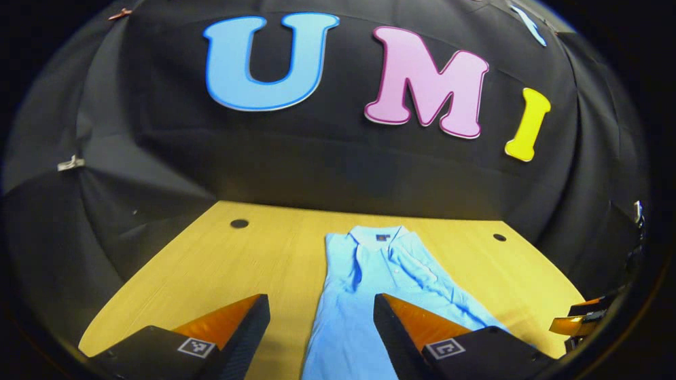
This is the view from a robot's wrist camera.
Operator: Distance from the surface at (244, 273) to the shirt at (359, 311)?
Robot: 8.7in
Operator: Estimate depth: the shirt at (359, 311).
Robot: 11.9in
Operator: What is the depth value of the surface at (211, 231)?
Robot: 19.0in
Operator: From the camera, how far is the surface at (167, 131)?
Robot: 17.8in
